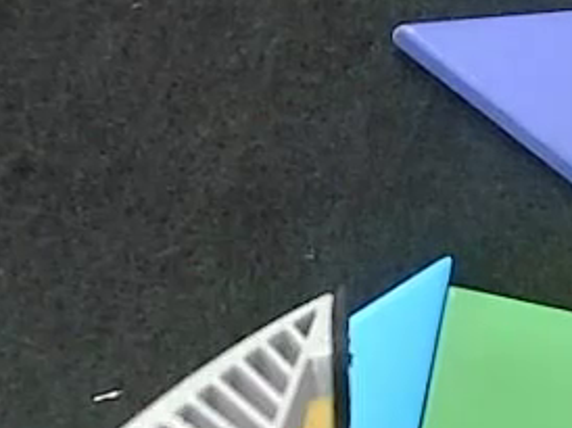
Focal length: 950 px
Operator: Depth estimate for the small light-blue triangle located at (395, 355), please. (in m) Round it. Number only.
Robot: 0.16
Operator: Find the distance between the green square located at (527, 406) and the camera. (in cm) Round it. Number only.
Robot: 15
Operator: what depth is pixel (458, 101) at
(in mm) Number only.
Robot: 170
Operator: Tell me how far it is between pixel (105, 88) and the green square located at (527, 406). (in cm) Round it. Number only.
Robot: 9
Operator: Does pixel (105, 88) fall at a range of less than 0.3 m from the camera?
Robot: Yep
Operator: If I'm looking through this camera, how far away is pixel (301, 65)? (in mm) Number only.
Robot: 170
